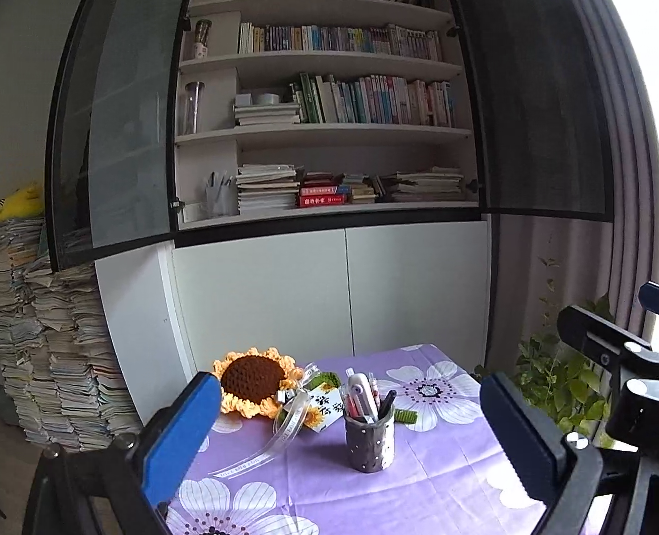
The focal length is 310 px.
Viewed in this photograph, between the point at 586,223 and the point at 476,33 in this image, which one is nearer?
the point at 586,223

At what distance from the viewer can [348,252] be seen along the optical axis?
922 mm

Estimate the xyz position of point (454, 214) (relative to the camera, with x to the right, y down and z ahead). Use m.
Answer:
(0.422, -0.186, 0.990)

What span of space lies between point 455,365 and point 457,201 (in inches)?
23.28

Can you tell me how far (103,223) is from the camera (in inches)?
18.69

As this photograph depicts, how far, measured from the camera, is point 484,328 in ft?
3.510

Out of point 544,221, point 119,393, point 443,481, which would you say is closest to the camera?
point 443,481

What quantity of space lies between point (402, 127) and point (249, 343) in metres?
0.842

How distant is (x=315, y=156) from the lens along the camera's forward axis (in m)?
1.165

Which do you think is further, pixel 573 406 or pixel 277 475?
pixel 573 406

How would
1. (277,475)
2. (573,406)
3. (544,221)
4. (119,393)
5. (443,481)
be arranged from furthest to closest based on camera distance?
(119,393), (544,221), (573,406), (277,475), (443,481)

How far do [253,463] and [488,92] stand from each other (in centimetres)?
123.8

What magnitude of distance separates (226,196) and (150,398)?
26.88 inches

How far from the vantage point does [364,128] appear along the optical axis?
90.9 cm

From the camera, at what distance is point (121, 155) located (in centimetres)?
53.4

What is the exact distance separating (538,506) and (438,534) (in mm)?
141

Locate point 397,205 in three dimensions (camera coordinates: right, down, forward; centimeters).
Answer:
(21.1, -19.4, 94.2)

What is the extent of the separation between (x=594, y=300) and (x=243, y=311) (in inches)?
40.52

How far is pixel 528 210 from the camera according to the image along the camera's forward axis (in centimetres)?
78.6

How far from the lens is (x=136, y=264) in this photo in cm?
74.9

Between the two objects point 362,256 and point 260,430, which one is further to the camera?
point 362,256

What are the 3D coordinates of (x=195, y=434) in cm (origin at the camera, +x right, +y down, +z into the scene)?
(-4.8, 5.6, 8.8)

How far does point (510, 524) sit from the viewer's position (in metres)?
0.226
